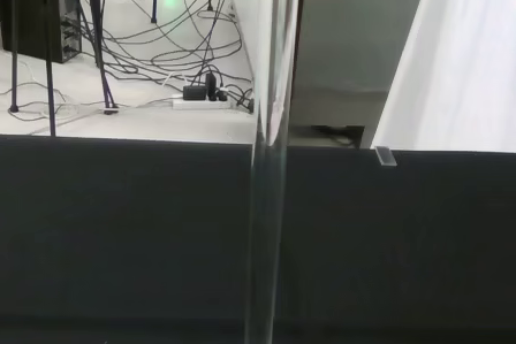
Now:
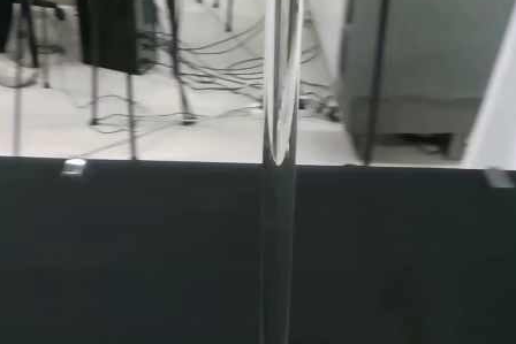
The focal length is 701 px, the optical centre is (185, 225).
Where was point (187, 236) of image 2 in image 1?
[84, 207]
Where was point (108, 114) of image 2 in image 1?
[29, 101]
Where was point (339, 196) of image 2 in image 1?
[235, 171]
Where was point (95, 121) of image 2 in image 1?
[15, 108]
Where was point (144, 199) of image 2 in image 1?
[44, 172]
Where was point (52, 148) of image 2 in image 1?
out of view
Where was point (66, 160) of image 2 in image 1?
out of view
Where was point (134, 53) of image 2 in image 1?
[56, 41]
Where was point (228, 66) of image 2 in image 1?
[152, 57]
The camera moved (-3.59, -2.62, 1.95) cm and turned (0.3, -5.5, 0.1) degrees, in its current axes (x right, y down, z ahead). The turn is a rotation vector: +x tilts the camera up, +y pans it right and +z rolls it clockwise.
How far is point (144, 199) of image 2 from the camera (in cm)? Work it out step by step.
Same point in image 1: (44, 172)
Lens distortion: small
With the camera's turn undone = (44, 172) rotated by (-0.3, 5.5, -0.1) degrees = (113, 177)
Shift in x = 113 - 144 = -31 px
Pixels from centre = 113 - 185 = -72 px
Depth = (focal length * move right - pixels from centre * move ahead) / shift = (701 * (-3.59) - (-72) * 1.95) / (-31) = (-2516.59 - (-140.4)) / (-31) = -2376.19 / (-31) = 76.7 cm
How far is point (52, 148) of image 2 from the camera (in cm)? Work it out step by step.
Same point in image 1: out of view, so can't triangulate
Depth by eye ≈ 241.2 cm
